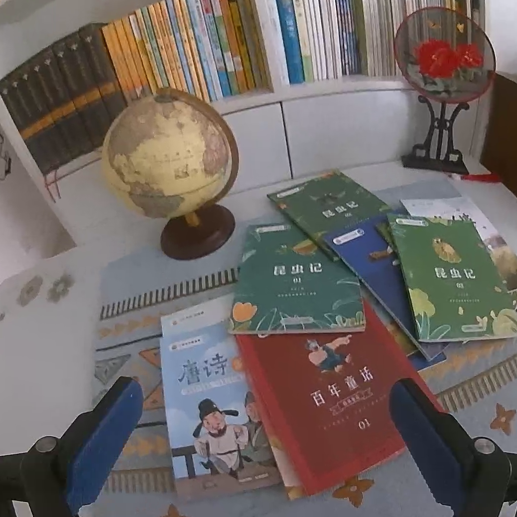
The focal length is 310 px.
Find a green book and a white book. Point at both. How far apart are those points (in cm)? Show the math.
Green book: pixel (290, 287), depth ~ 41.4 cm
White book: pixel (273, 39), depth ~ 45.4 cm
Gap in the image plane ~ 49.2 cm
Depth gap = 45.4 - 41.4 = 4.0 cm
Total distance = sqrt(gap in the image plane**2 + depth gap**2) = sqrt(49.2**2 + 4.0**2) = 49.4 cm
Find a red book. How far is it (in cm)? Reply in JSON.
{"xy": [320, 388], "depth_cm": 32.4}
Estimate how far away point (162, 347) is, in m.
0.402
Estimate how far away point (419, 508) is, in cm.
23.1
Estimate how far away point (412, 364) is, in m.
0.330
